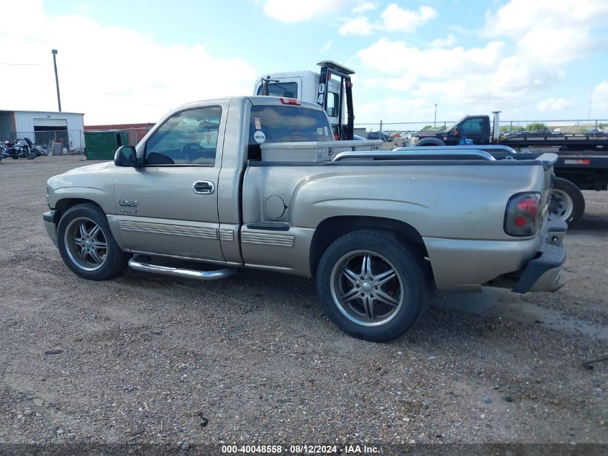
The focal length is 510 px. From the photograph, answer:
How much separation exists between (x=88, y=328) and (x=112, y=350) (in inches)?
21.2

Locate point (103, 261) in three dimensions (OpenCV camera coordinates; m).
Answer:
(-2.16, 0.36, 5.52)

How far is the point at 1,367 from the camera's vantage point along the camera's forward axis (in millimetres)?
3639

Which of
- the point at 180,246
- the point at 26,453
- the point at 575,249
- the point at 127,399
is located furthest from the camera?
the point at 575,249

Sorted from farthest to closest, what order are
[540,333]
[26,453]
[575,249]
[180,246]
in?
[575,249]
[180,246]
[540,333]
[26,453]

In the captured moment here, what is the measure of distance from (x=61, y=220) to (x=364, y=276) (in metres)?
3.52

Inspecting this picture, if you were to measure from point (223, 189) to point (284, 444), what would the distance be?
2.31 meters

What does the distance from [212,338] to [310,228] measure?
1.18 m

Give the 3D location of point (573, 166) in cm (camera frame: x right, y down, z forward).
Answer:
(420, -95, 796)

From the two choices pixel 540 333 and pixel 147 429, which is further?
pixel 540 333

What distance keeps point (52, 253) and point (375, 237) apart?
491 cm

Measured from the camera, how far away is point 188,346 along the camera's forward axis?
395 cm

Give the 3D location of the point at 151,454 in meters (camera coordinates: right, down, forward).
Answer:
(-0.80, 1.20, 2.70)

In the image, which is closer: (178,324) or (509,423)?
(509,423)

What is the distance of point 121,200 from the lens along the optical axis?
5.11m

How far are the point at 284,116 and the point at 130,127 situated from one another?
39195mm

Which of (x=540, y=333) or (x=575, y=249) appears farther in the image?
(x=575, y=249)

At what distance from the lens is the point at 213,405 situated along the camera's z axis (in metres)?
3.14

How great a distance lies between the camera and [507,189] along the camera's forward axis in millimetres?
3338

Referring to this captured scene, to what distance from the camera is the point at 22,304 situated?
192 inches

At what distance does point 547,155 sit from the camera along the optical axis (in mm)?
4156

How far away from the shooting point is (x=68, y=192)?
5438mm

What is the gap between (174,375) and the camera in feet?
11.5
